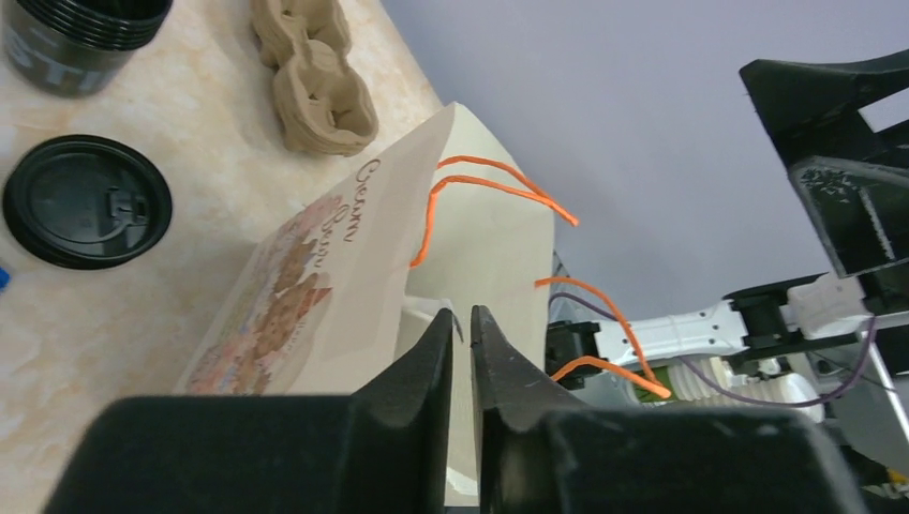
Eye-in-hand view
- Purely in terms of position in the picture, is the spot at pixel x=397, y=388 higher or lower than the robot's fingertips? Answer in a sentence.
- The spot at pixel x=397, y=388 is lower in the picture.
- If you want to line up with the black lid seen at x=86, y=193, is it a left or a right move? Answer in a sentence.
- For the black lid seen at x=86, y=193, it's left.
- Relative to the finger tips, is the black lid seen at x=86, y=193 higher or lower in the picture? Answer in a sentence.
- In the picture, the black lid seen at x=86, y=193 appears higher than the finger tips.
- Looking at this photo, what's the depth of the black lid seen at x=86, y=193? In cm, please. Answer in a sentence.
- I'd estimate 32.6cm.
